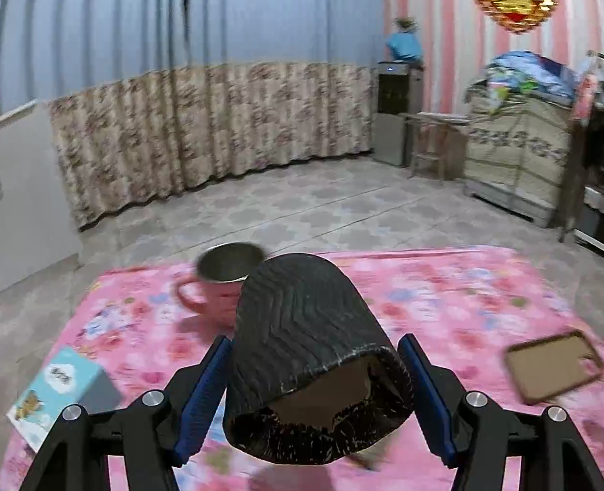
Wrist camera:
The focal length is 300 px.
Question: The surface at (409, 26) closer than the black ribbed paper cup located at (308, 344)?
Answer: no

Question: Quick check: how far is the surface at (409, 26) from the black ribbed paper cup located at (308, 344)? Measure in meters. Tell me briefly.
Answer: Somewhere around 3.17 m.

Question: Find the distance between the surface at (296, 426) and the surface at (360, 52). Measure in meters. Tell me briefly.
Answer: roughly 3.08 m

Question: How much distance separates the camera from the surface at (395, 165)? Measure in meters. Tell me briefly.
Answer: Around 2.69 m.

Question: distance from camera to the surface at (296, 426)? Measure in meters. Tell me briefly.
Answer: I'd say 0.10 m.

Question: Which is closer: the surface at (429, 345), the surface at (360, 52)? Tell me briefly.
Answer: That's the surface at (429, 345).

